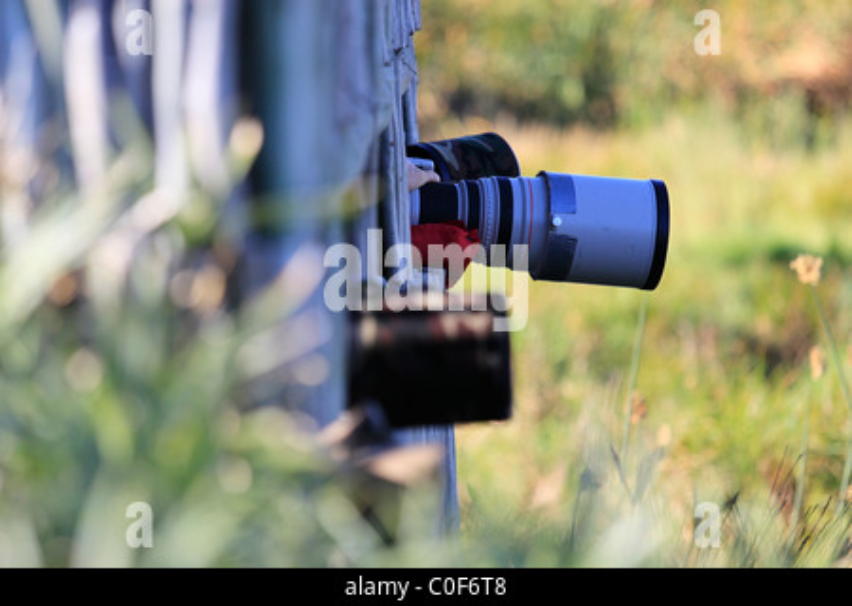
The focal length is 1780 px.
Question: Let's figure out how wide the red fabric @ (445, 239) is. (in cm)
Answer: 8.3

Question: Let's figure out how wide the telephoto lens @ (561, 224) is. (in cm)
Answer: 14.2

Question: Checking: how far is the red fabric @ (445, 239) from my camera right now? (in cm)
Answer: 228.2

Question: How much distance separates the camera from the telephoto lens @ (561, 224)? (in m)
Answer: 2.348

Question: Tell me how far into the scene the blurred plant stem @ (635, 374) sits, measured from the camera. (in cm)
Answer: 244.2

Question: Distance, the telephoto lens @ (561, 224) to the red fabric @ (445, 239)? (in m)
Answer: 0.168

